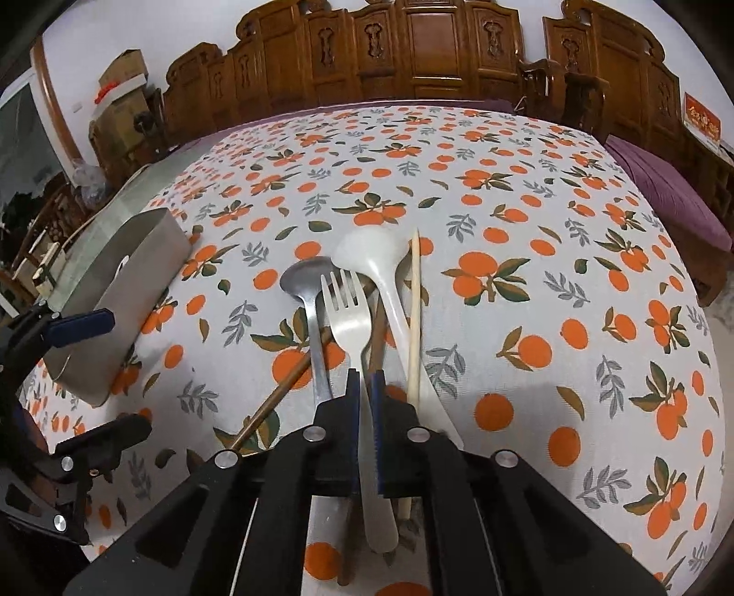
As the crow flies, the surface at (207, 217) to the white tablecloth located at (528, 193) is 0.363 m.
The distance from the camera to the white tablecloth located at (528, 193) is 0.228 m.
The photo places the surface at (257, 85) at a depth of 1.020 m.
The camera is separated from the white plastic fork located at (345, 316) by 0.165 m.
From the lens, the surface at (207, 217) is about 0.298 m away.
